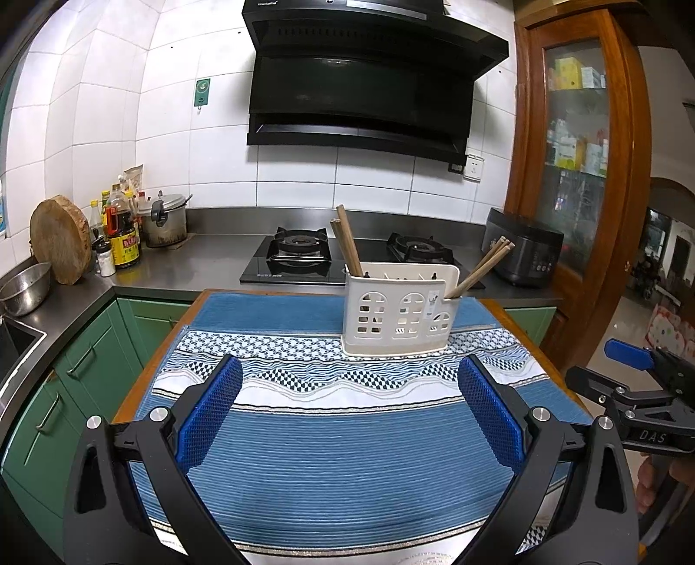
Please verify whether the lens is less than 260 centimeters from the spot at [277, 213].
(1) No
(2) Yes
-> 2
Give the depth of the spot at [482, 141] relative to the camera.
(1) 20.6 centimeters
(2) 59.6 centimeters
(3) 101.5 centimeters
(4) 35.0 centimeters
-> 3
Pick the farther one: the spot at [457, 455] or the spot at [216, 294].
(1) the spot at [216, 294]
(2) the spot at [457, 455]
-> 1
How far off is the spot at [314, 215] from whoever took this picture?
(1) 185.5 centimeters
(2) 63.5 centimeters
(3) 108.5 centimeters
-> 3
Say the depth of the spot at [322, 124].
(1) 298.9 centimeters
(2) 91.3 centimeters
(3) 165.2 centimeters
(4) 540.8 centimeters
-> 2
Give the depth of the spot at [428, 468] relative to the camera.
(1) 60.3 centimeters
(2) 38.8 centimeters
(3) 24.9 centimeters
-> 3
